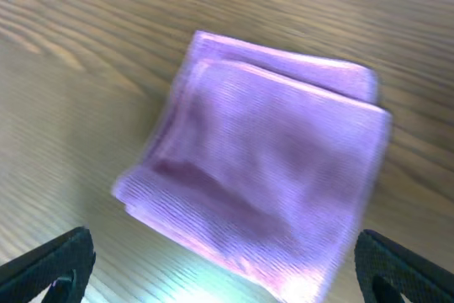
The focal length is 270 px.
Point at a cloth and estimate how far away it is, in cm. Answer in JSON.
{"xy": [249, 183], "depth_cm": 19.2}
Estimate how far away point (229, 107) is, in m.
0.197
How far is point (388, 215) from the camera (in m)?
0.185
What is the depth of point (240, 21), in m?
0.238
